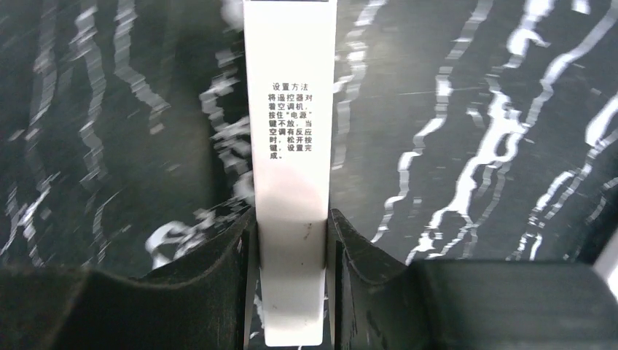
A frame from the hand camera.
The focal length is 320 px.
How far are the fingers' ends from the narrow white bar seen at (288, 25)? Measure in inches.
3.3
